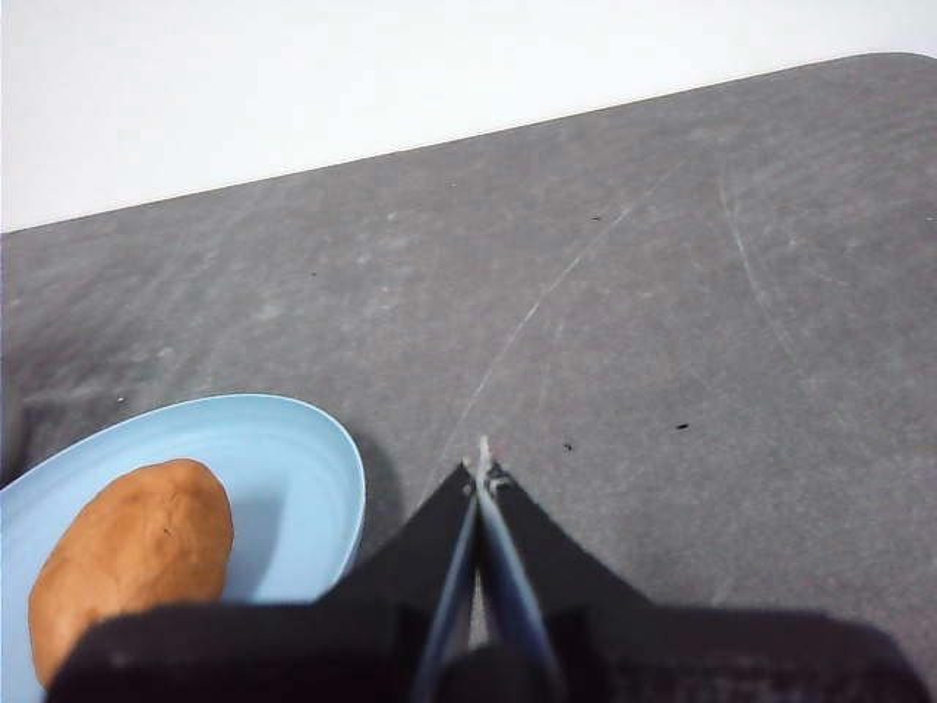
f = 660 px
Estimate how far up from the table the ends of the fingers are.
12.0 cm
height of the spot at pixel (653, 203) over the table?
0.0 cm
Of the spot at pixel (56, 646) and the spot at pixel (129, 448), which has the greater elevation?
The spot at pixel (56, 646)
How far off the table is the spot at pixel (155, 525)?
5.4 cm
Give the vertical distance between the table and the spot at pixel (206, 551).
3.5 cm
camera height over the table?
21.5 cm
